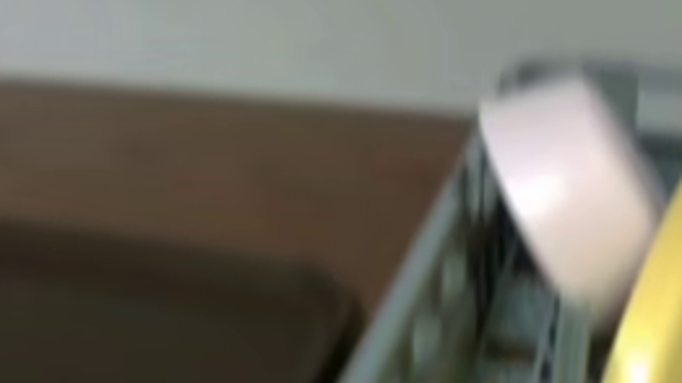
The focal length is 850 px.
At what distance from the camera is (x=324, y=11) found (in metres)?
0.622

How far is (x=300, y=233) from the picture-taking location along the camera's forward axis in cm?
50.2

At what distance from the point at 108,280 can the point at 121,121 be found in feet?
0.681

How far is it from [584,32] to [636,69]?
0.141 m

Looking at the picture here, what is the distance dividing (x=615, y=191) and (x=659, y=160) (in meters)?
0.159

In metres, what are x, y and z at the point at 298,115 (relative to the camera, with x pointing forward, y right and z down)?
(0.648, -0.029, -0.057)

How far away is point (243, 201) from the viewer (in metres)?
0.541

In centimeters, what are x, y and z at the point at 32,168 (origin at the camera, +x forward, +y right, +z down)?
(59.7, -19.7, -1.6)

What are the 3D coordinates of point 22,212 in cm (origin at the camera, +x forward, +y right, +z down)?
(54.5, -18.5, 1.2)

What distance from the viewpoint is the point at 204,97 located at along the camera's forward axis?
0.687 meters

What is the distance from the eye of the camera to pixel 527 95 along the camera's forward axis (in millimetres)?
350

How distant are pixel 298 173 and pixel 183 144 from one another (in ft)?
0.318

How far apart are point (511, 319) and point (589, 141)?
0.366ft

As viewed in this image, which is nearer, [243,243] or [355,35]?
[243,243]

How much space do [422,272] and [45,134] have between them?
1.393 ft

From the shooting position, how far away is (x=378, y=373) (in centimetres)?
24.9

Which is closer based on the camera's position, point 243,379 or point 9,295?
point 243,379

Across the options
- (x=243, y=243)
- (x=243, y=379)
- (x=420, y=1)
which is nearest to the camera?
(x=243, y=379)

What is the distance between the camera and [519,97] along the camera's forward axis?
350mm

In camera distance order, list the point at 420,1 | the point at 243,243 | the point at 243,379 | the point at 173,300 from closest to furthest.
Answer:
the point at 243,379
the point at 173,300
the point at 243,243
the point at 420,1

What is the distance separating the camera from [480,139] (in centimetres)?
36.9

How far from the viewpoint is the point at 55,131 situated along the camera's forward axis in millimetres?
646

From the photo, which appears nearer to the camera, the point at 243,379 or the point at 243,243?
the point at 243,379
